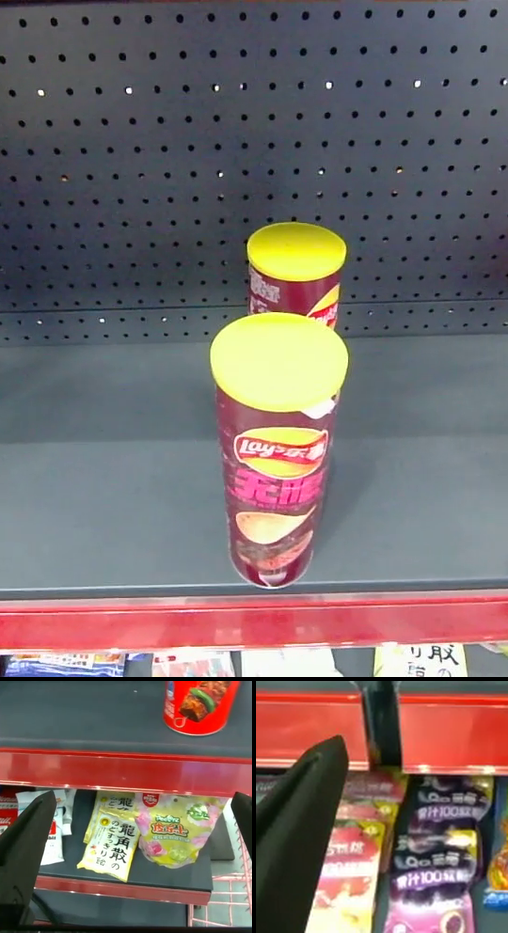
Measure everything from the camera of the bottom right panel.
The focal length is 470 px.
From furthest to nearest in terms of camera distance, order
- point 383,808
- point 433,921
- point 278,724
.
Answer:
point 383,808 → point 433,921 → point 278,724

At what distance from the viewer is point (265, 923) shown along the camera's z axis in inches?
3.48

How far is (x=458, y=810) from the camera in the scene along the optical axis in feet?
2.102

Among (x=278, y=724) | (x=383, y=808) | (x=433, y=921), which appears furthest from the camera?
(x=383, y=808)

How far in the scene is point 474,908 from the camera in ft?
1.870

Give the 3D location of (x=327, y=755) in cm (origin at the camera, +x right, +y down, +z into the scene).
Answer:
(-1.3, -1.3, 12.1)

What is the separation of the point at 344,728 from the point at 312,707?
0.018 m

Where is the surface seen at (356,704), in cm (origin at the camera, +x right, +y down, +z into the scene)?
(-1.2, -4.9, 23.2)

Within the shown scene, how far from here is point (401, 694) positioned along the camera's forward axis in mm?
224

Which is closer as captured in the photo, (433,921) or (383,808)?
(433,921)

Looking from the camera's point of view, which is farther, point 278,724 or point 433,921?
point 433,921

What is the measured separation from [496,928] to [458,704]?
0.403 m

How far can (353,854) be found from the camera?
616mm

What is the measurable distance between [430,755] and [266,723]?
0.084 m

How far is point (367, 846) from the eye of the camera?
2.018ft

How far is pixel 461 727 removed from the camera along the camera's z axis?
0.221 metres

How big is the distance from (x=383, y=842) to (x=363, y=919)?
0.097 metres

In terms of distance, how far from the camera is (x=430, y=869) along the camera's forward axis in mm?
603

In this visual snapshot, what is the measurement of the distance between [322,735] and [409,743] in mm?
45

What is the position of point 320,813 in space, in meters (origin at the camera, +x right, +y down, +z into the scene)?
(-0.013, 0.002, 0.113)

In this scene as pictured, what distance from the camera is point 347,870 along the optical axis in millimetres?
611

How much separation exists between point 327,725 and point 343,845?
0.393m
